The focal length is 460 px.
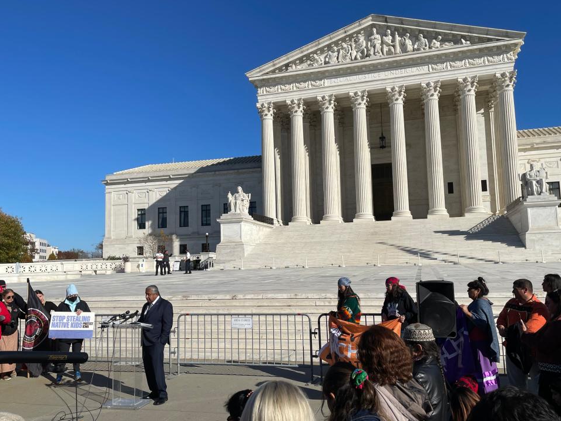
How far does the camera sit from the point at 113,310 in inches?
485

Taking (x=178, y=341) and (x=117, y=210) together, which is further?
(x=117, y=210)

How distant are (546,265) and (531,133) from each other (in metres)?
31.6

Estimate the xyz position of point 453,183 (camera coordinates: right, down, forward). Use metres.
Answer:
(16.21, -2.56, 43.52)

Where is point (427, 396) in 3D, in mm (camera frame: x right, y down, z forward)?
(1058, 1335, 3341)

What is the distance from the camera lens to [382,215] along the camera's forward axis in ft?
155

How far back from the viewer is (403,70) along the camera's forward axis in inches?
1554

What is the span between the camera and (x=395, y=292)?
691 centimetres

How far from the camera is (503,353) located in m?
7.63

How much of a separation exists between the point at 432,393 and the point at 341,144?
44556 millimetres

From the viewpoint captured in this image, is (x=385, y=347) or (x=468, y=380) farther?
(x=468, y=380)

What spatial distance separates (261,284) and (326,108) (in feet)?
91.6

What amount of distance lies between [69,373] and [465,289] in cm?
885

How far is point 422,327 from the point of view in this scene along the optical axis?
4027 mm

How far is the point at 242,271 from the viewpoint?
2710 centimetres

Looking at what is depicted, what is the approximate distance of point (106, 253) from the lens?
188ft

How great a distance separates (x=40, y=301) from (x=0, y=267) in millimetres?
25888

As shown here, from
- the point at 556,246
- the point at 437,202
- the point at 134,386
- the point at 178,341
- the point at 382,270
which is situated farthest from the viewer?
the point at 437,202

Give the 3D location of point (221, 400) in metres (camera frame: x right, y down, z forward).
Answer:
(-0.84, 2.68, 6.56)

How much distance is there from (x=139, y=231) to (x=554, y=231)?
45.6 meters

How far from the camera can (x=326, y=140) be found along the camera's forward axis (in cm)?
4106

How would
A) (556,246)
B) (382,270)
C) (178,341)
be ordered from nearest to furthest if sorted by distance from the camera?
(178,341) → (382,270) → (556,246)
